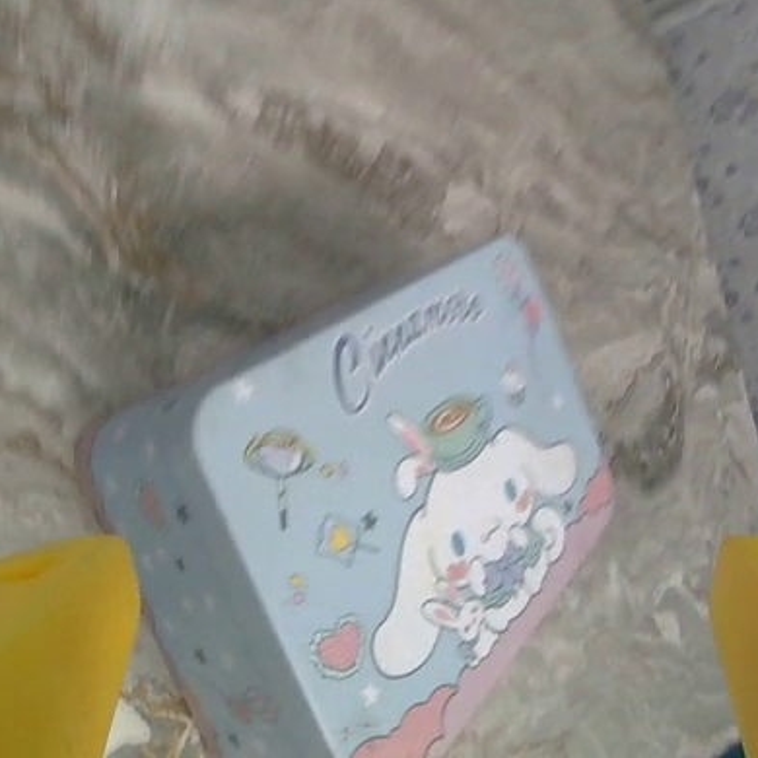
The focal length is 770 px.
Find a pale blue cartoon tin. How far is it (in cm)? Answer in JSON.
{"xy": [356, 514], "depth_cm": 22.0}
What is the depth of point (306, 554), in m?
0.204
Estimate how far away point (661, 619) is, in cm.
47.4
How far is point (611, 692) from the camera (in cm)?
41.8
